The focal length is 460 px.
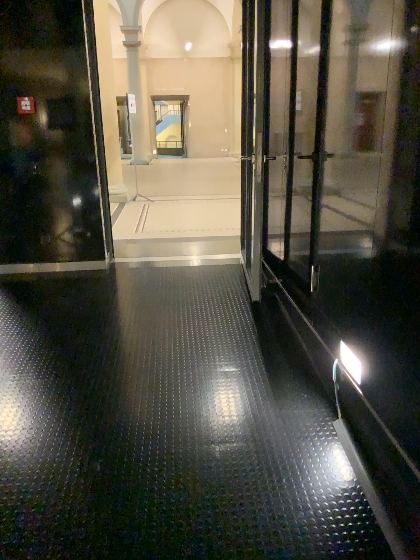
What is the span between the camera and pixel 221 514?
5.85 feet

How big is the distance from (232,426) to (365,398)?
2.19 ft

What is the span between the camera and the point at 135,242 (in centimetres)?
496

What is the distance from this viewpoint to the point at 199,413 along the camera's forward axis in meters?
2.36

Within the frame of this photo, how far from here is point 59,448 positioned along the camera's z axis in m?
2.14

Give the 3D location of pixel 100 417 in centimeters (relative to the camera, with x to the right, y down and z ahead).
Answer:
(-55, 73, 235)

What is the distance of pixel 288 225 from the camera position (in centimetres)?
385

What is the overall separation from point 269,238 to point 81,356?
1958 mm

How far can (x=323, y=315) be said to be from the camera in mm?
2541

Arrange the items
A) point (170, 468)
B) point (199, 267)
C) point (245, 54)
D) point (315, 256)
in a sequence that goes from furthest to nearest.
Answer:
point (199, 267), point (245, 54), point (315, 256), point (170, 468)

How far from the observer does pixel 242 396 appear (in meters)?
2.49

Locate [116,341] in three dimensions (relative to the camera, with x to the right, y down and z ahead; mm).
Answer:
(-618, 447, 3076)

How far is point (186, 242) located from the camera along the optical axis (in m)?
4.95

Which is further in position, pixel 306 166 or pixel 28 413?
pixel 306 166

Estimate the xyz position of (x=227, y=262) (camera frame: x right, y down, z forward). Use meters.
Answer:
(0.18, -0.11, 4.55)

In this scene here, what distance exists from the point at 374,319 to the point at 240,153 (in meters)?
2.20

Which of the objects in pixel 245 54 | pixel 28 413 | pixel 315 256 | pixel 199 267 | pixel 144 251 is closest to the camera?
pixel 28 413

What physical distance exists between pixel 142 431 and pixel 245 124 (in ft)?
8.19

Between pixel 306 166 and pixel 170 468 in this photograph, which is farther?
pixel 306 166

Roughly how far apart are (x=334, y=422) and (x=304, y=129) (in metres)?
2.25

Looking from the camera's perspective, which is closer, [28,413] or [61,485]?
[61,485]

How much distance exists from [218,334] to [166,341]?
1.17 feet

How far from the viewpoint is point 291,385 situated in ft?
8.53
